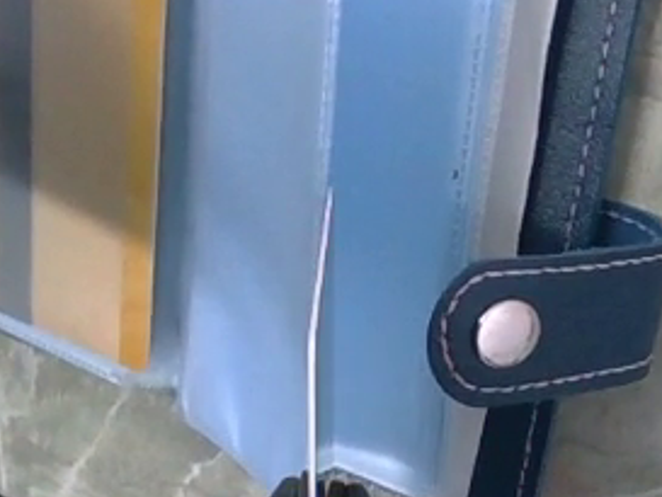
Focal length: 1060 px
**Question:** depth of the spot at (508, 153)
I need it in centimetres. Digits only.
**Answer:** 16.3

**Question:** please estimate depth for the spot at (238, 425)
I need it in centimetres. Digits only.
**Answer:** 19.7

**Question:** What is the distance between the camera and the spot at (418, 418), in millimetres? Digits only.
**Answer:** 179

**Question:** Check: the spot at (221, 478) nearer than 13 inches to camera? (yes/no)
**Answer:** yes

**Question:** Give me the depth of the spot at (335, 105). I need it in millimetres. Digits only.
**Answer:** 176

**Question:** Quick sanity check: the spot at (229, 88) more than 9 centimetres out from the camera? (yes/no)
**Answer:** yes

